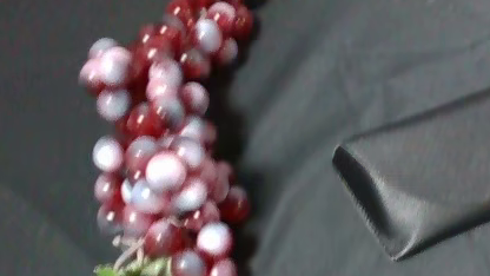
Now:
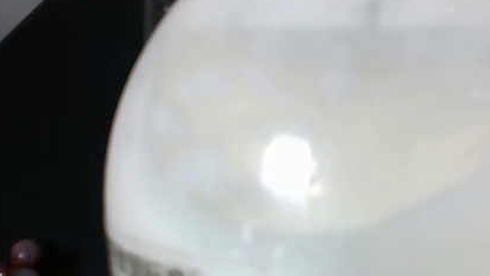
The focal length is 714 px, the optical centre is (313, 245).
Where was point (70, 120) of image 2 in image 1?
out of view
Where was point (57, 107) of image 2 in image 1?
out of view
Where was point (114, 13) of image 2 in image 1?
out of view
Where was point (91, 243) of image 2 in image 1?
out of view
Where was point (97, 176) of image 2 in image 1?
out of view
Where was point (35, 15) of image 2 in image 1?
out of view
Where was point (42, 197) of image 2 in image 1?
out of view
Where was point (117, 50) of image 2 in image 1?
out of view
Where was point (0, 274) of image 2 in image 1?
out of view
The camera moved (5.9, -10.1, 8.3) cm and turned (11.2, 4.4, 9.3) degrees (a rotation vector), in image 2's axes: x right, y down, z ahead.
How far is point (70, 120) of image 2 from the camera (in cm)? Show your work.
Match in image 1: out of view, so can't triangulate
Depth: about 50.3 cm
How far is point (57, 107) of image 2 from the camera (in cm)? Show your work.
Match in image 1: out of view, so can't triangulate
Depth: about 51.0 cm
